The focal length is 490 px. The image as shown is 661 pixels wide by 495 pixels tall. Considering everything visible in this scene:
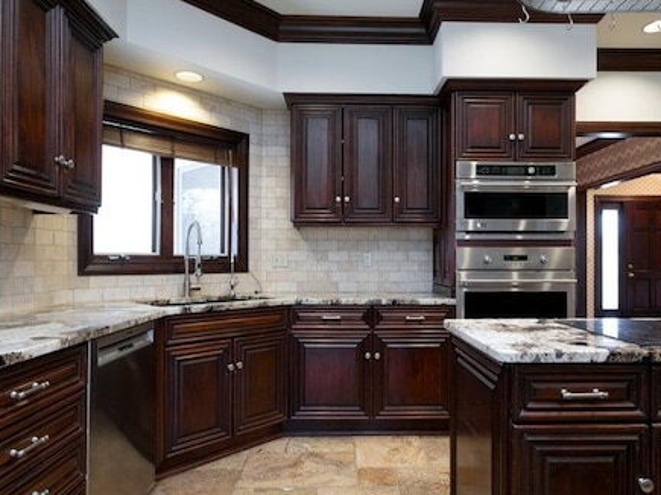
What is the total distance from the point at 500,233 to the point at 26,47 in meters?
2.62

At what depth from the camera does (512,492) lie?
1380 millimetres

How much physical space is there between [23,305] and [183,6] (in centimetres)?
187

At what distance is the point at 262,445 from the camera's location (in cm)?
306

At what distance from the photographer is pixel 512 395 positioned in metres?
1.40

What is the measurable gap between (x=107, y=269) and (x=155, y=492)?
1330mm

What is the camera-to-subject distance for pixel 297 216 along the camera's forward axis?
3489 millimetres

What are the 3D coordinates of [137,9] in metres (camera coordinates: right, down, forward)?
(-1.05, -1.29, 2.75)

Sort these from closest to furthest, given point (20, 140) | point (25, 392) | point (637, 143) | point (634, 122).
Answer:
point (25, 392), point (20, 140), point (634, 122), point (637, 143)

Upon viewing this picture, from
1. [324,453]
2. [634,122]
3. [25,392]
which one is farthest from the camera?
[634,122]

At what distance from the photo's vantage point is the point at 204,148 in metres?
3.57

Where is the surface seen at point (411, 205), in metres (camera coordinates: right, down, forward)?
(0.58, -0.30, 3.46)

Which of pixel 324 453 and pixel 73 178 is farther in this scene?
pixel 324 453

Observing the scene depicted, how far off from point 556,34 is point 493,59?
1.46ft

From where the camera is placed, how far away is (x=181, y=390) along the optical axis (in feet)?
8.75

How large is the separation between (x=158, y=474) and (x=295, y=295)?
1.47 metres

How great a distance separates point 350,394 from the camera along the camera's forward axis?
3.19 meters

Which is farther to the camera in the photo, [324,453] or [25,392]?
[324,453]

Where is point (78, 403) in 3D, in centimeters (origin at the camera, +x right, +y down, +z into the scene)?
(-91, 57, 180)

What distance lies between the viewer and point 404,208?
3462 mm

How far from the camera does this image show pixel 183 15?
2929 millimetres

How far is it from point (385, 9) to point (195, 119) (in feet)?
4.85

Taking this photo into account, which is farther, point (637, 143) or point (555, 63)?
point (637, 143)
